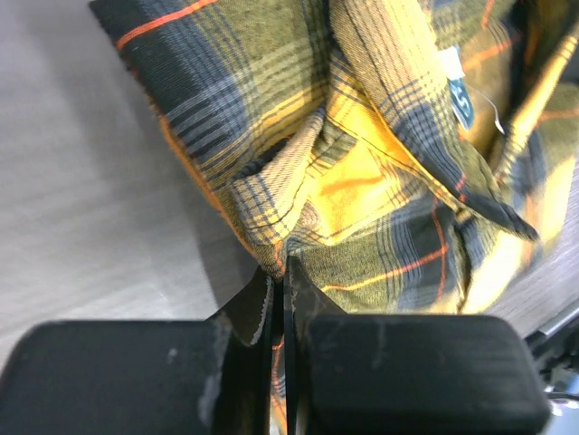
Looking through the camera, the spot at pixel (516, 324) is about 0.37 metres away.
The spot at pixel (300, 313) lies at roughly 0.09 metres from the camera.
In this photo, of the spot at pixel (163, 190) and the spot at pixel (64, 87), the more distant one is the spot at pixel (163, 190).
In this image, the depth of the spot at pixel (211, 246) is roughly 0.18 metres.
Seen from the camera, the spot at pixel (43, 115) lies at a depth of 0.14 metres.
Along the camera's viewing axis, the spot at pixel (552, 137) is 0.24 metres out.
